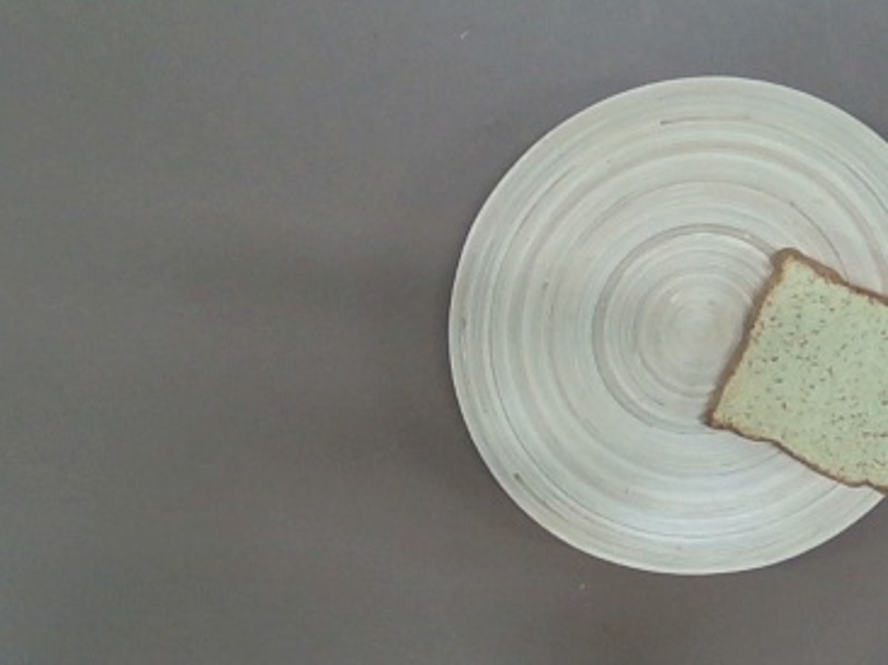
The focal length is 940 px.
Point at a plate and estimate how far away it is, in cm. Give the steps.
Pixel: (619, 253)
Endpoints: (588, 552), (802, 92)
Size in pixels = sqrt((802 - 588)^2 + (552 - 92)^2) = 507 px
Real size: about 29.8 cm
Distance from the camera = focal length * real size / size in pixels = 940 * 29.8 / 507 = 55.3 cm
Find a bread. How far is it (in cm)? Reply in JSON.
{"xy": [845, 379], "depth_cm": 54.6}
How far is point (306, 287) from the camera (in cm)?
57.7
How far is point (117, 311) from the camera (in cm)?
58.3
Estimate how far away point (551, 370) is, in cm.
57.5
